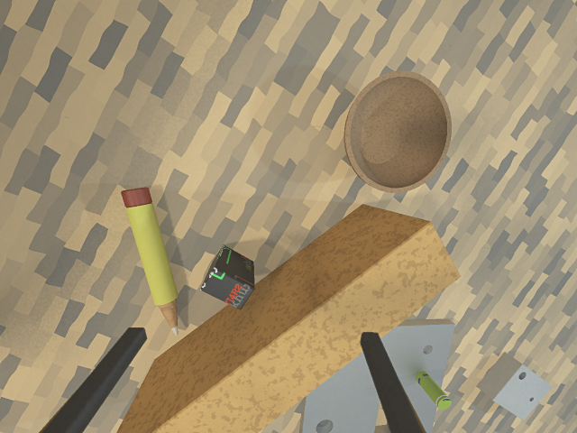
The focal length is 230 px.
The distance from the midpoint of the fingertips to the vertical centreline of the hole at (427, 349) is 22.3 centimeters.
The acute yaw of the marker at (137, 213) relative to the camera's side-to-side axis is 81°.
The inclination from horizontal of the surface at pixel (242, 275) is 90°.
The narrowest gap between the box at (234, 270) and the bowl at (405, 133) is 11.4 centimeters.
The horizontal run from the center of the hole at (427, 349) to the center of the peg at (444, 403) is 3.4 centimeters.
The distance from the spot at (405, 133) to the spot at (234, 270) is 18.9 centimeters.
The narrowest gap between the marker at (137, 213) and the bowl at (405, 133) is 15.7 centimeters.
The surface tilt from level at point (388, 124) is 0°.
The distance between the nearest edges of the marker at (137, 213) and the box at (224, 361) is 0.9 centimeters.
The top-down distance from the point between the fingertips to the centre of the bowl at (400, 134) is 15.4 centimeters.
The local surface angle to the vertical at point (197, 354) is 0°.
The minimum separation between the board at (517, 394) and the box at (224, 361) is 23.2 centimeters.
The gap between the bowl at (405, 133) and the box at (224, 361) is 1.4 centimeters.
